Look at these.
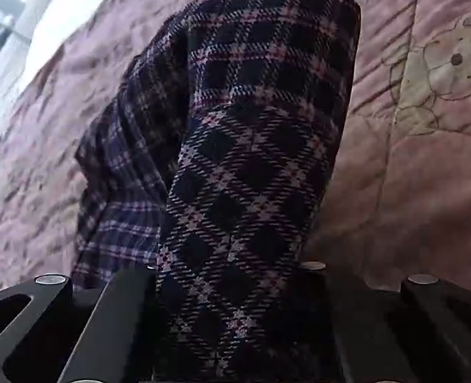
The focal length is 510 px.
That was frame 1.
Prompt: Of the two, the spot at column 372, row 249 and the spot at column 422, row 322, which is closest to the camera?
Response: Of the spot at column 372, row 249 and the spot at column 422, row 322, the camera is closer to the spot at column 422, row 322.

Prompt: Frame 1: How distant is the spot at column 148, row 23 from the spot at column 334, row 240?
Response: The vector from the spot at column 334, row 240 to the spot at column 148, row 23 has a length of 35.1 cm.

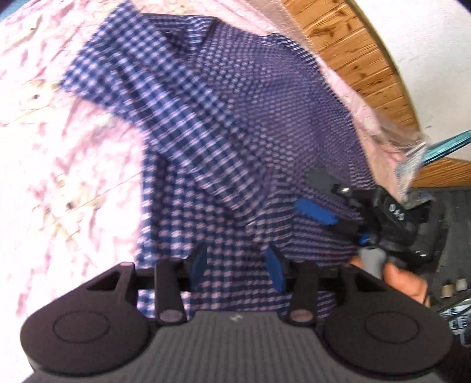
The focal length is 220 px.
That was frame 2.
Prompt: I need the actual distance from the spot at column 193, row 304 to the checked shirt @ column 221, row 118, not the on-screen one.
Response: The Euclidean distance from the spot at column 193, row 304 to the checked shirt @ column 221, row 118 measures 18.9 cm.

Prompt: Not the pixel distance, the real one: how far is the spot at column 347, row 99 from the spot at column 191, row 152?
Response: As the crow flies, the spot at column 347, row 99 to the spot at column 191, row 152 is 57.7 cm.

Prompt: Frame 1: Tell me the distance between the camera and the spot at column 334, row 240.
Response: By my estimate, the spot at column 334, row 240 is 20.1 cm from the camera.

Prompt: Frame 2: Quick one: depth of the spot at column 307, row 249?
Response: From the lens, the spot at column 307, row 249 is about 29.0 cm away.

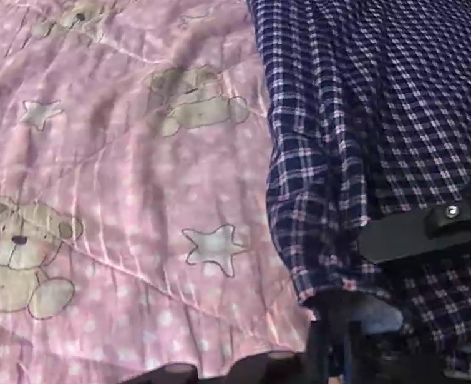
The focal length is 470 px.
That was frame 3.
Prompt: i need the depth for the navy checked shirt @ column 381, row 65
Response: The depth of the navy checked shirt @ column 381, row 65 is 30.8 cm.

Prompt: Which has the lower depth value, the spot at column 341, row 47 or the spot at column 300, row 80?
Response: Measured from the camera, the closer of the spot at column 341, row 47 and the spot at column 300, row 80 is the spot at column 300, row 80.

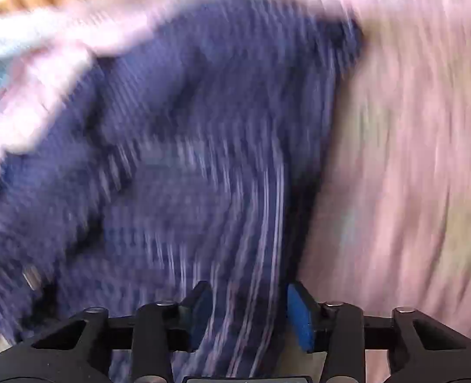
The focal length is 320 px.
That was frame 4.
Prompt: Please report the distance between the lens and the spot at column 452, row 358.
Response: The z-distance from the camera to the spot at column 452, row 358 is 5.4 cm.

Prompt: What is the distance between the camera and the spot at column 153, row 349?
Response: Measured from the camera, the spot at column 153, row 349 is 7.0 cm away.

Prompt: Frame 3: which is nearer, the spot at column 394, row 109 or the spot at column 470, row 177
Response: Weighing the spot at column 394, row 109 against the spot at column 470, row 177 for camera distance, the nearer is the spot at column 470, row 177.

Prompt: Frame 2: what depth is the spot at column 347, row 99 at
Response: The range from the camera to the spot at column 347, row 99 is 55.0 cm.

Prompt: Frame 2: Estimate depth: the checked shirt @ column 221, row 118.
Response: Along the camera's viewing axis, the checked shirt @ column 221, row 118 is 22.9 cm out.

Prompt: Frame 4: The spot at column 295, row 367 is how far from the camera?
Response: The estimated depth of the spot at column 295, row 367 from the camera is 16.4 cm.

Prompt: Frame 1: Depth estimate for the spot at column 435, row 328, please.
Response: Relative to the camera, the spot at column 435, row 328 sits at a depth of 7.5 cm.

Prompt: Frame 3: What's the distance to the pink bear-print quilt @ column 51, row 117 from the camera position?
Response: The photo places the pink bear-print quilt @ column 51, row 117 at a depth of 23.2 cm.

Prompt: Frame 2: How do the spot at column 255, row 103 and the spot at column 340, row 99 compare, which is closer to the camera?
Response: For the spot at column 255, row 103 versus the spot at column 340, row 99, closer to the camera is the spot at column 255, row 103.

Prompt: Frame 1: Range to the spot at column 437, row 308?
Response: Relative to the camera, the spot at column 437, row 308 sits at a depth of 8.0 cm.

